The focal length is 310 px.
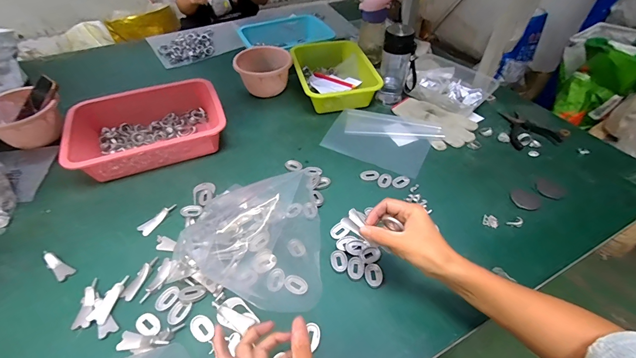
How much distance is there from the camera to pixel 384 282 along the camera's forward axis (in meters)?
0.48

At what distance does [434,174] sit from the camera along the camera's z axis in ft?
2.10

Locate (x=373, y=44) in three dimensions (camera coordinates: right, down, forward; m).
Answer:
(0.173, -0.418, 0.976)

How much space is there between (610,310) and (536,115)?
1000 millimetres

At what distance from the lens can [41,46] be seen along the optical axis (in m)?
1.67

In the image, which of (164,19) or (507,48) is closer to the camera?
(507,48)

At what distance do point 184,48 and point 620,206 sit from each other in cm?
117.6

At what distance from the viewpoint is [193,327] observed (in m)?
0.44

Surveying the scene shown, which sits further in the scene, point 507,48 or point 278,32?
point 278,32

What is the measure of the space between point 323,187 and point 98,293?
405 millimetres

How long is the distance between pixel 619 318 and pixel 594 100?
906mm

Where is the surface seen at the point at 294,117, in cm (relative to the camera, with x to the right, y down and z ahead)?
(-6.0, -15.4, 79.2)

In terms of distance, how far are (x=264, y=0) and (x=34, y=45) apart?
1276mm

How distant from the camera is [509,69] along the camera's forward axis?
214.4cm

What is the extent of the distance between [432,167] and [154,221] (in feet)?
1.80

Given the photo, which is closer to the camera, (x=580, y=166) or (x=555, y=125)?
(x=580, y=166)

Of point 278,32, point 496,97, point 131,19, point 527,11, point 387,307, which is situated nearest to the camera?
point 387,307

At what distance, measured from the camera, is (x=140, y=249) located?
52.9cm

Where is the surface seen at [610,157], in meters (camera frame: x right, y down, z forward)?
(0.623, -0.045, 0.670)

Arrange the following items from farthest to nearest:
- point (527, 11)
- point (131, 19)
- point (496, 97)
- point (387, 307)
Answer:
point (131, 19) > point (496, 97) > point (527, 11) > point (387, 307)

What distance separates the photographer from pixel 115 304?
0.47 meters

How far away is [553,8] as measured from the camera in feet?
6.96

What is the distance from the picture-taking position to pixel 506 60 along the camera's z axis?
6.987 ft
